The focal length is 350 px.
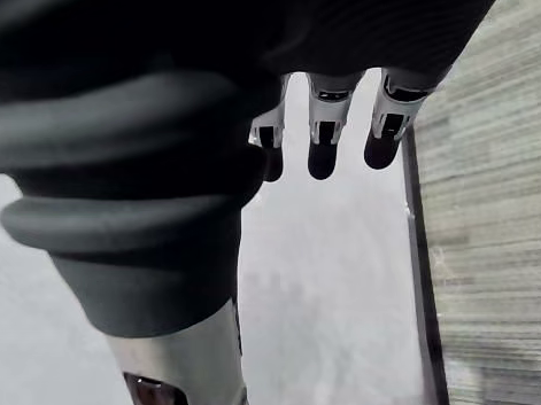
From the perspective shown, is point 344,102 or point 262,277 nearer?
point 344,102

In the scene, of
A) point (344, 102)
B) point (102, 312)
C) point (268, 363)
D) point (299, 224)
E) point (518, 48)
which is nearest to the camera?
point (102, 312)

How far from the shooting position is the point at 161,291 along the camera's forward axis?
59 millimetres

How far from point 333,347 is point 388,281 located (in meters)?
0.22

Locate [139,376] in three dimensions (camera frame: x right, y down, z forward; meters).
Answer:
(-0.026, 0.035, 0.065)

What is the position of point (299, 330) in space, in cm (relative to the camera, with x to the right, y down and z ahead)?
(3.6, 16.1, 41.7)

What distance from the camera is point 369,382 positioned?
498 mm

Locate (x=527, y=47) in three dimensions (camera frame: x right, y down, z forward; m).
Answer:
(0.505, -0.302, 0.713)

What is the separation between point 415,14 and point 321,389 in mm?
448

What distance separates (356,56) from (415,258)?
0.73 meters

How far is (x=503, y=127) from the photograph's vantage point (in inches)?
27.47

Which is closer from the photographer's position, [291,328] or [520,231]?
[291,328]

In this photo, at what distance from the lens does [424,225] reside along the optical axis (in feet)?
2.44

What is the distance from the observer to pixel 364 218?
61.6 cm

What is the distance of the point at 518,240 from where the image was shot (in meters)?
0.62

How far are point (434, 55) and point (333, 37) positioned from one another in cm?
2.7

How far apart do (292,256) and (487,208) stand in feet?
1.50

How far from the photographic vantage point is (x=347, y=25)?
0.07 m

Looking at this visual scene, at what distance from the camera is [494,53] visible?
2.475 ft

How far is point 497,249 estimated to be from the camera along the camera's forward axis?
2.092 ft

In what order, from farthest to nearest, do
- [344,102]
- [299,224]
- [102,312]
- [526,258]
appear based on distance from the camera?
[526,258] > [299,224] > [344,102] > [102,312]

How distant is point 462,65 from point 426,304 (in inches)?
20.64

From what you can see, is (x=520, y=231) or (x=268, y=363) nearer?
(x=268, y=363)
